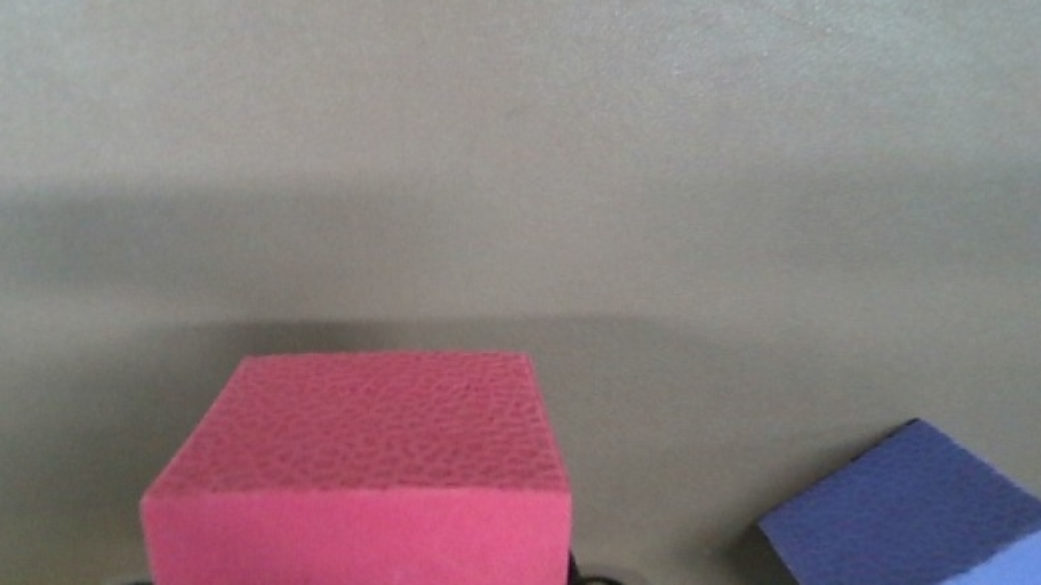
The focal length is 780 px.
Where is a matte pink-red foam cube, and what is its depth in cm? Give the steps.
Position in the image: (394, 482)
Endpoints: (152, 484), (566, 481)
Apparent size = √((566 − 152)² + (484 − 481)²) = 414 px
True size ≈ 5.9 cm
Depth = focal length × true size / apparent size = 780 × 5.9 / 414 = 11.1 cm
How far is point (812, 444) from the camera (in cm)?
23.6
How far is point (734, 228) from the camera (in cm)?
22.5
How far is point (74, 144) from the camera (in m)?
0.23
